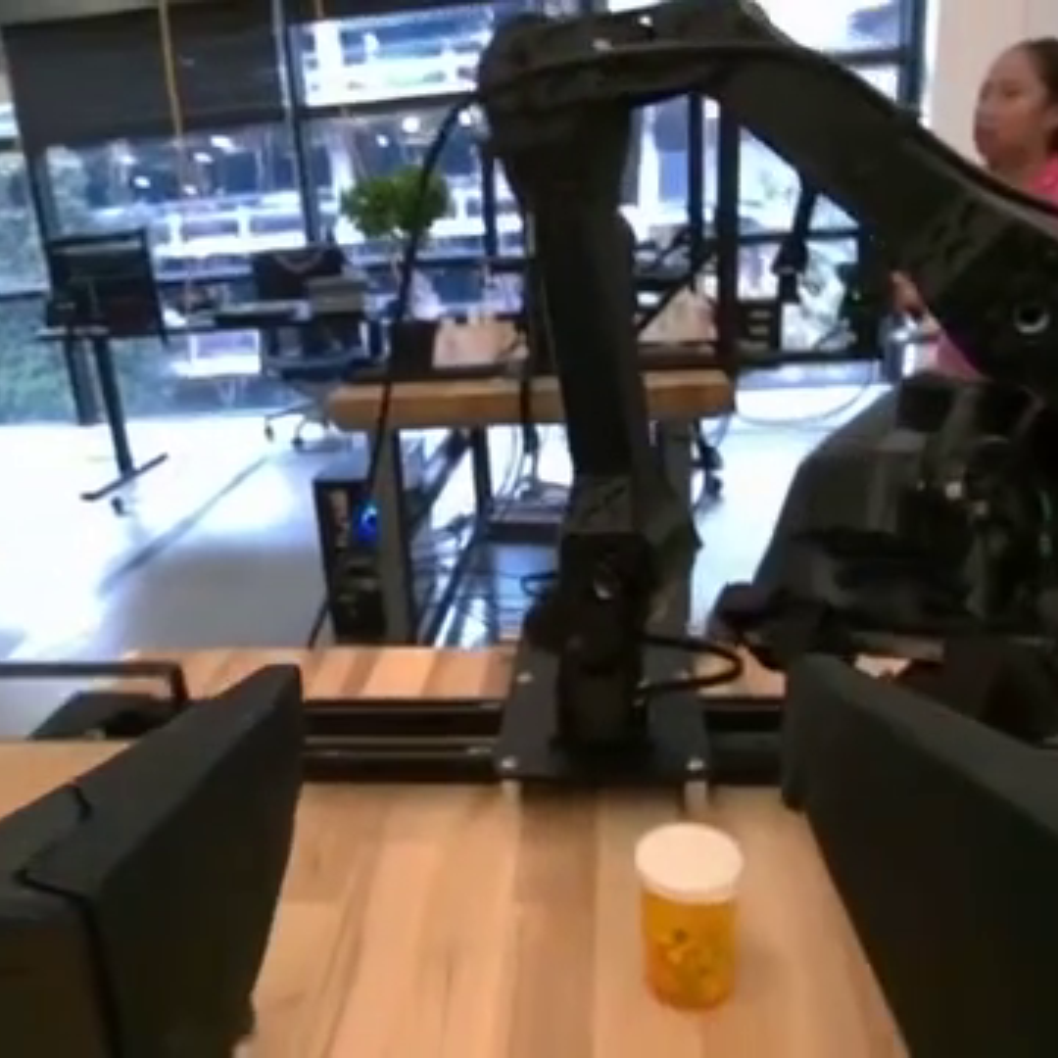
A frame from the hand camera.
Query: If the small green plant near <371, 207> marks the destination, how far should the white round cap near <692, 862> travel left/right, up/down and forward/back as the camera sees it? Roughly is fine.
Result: left: 27 cm / up: 81 cm / forward: 154 cm
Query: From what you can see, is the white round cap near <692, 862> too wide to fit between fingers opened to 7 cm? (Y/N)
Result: N
